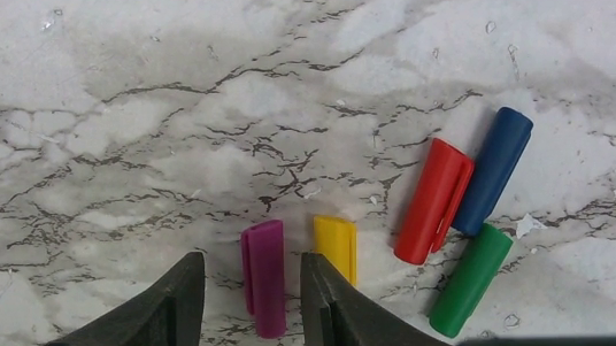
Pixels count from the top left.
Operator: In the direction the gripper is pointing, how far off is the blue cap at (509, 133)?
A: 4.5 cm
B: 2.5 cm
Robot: B: 2.5 cm
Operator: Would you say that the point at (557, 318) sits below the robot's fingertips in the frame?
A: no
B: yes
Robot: B: yes
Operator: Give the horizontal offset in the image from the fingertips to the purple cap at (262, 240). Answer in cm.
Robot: Right: 0.3 cm
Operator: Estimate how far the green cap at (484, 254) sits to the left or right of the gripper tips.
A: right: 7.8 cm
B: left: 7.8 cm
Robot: A: right: 7.8 cm
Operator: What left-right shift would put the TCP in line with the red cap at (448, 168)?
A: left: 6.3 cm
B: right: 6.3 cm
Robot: B: right: 6.3 cm
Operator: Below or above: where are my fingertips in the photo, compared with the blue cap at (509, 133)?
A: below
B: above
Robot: A: below
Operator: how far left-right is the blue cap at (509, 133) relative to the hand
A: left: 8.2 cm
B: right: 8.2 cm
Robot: B: right: 8.2 cm
